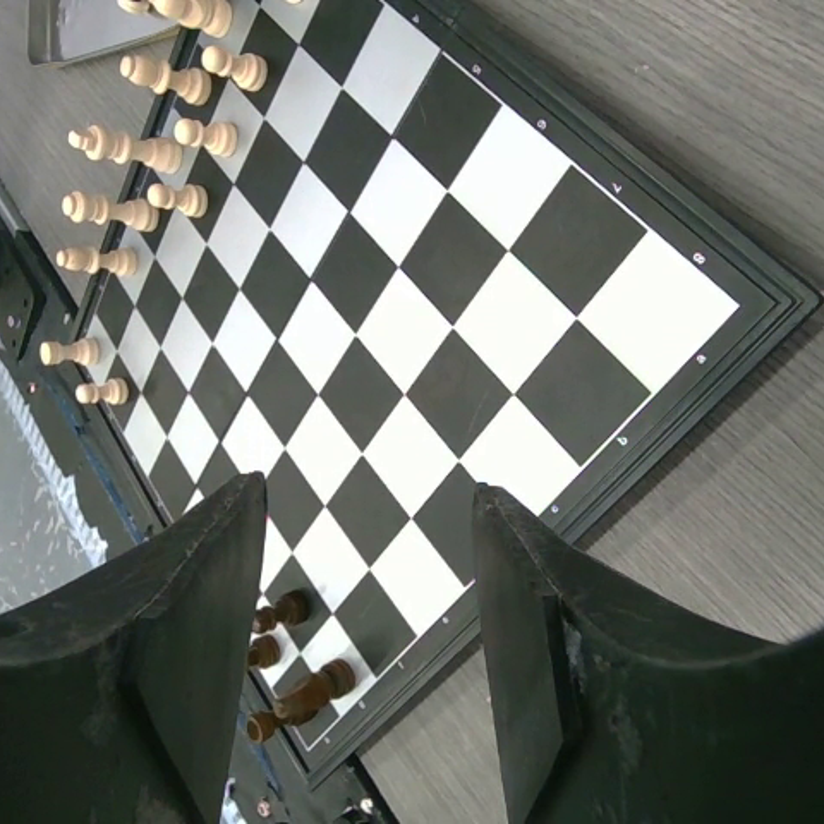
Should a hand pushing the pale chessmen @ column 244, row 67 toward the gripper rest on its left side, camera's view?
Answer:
yes
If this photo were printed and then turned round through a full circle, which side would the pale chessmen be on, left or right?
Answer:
left
